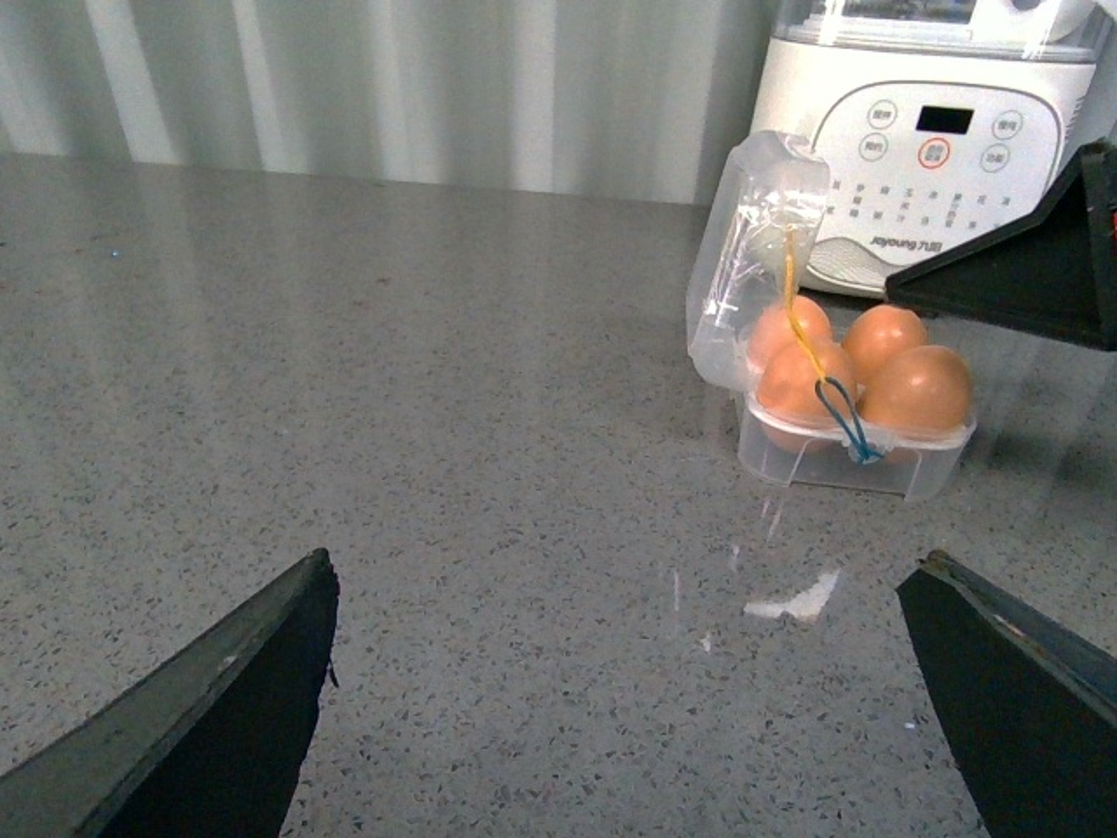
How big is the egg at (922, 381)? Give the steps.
Actual size ≈ 4.3 cm
Edge pixels: (904, 433), (936, 346)
Size in the image = √((936 - 904)² + (433 - 346)²) = 93 px
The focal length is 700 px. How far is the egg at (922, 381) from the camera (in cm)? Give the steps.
Distance = focal length · actual size / size in the image = 700 · 4.3 / 93 = 32.4 cm
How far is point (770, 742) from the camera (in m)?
0.214
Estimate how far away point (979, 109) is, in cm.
42.9
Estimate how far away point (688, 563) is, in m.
0.279
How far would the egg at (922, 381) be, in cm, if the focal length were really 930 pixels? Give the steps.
Distance = focal length · actual size / size in the image = 930 · 4.3 / 93 = 43.0 cm
